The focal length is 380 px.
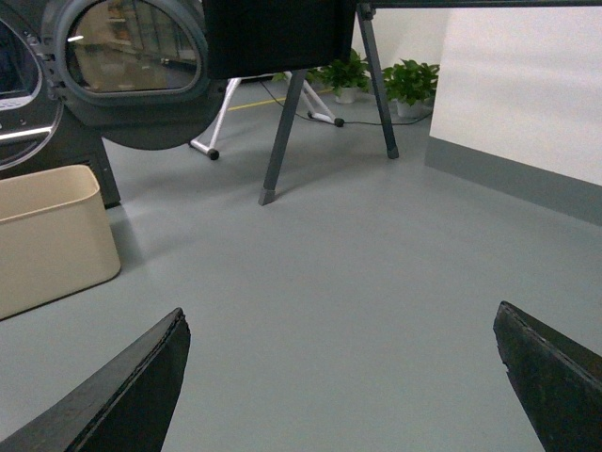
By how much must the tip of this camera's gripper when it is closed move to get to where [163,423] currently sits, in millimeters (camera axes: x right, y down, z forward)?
(-40, 22, -14)

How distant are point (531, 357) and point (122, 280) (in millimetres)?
999

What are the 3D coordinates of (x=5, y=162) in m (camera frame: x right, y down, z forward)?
(-0.817, -0.188, 1.023)

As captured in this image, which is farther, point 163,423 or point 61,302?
point 61,302

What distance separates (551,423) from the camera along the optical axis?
8.0 centimetres

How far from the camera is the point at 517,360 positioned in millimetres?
89

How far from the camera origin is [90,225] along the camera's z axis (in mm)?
880

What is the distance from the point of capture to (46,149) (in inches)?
41.96

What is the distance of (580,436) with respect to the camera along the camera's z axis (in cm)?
7.3

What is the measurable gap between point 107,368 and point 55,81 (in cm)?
119.5

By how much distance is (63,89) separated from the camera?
3.318ft

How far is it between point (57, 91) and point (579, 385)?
1248mm

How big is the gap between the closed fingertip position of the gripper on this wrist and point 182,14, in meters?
1.116

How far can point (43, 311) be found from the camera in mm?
856

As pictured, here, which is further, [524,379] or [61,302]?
[61,302]

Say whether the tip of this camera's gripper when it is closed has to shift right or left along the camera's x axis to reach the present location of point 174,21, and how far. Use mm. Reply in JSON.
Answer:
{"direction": "left", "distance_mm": 351}

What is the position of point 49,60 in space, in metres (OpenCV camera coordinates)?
(-0.665, -0.448, 0.979)

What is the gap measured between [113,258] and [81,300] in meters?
0.124

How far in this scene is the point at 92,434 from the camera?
6.2cm

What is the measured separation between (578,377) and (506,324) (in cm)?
2.3

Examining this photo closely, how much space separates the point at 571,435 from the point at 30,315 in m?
1.035

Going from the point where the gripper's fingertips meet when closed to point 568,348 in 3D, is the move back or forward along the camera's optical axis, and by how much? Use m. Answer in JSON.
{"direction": "back", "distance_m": 0.022}

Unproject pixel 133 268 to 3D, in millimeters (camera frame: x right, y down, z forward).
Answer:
(-440, 100, 976)

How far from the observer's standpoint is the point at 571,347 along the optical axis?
80 mm
